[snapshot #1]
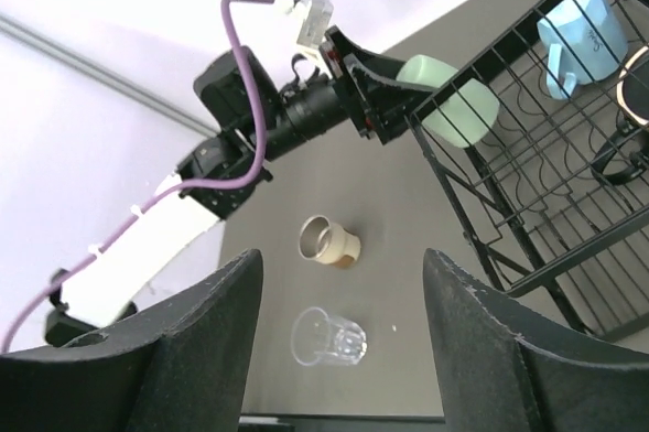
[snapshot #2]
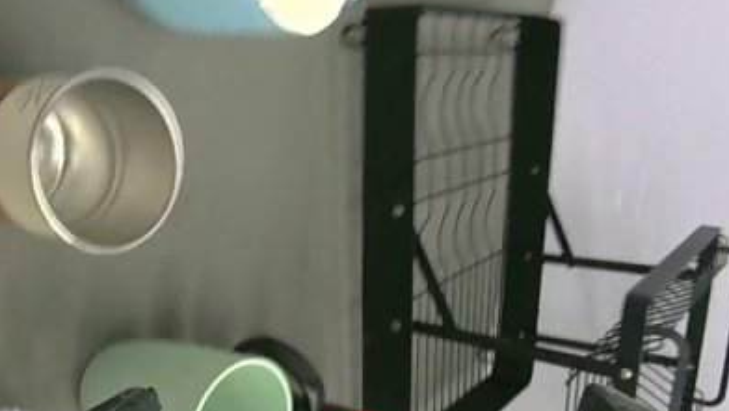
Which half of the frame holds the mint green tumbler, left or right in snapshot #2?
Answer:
left
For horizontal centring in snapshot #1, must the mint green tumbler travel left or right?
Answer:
left
